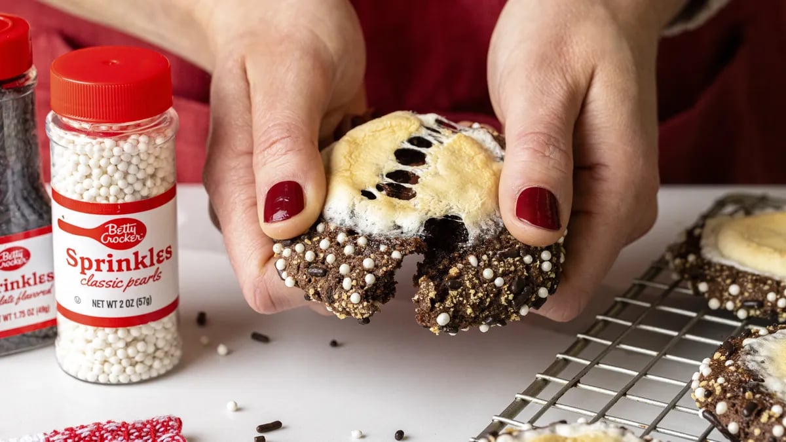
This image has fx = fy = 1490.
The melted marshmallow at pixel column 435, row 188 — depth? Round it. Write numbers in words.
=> Eighteen inches
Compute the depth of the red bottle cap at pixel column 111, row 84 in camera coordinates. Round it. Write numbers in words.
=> Eighteen inches
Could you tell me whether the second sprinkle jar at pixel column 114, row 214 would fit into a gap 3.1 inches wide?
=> Yes
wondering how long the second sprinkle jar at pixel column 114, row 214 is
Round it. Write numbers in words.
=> Four inches
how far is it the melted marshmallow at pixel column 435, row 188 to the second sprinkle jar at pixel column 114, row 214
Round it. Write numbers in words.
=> Four inches
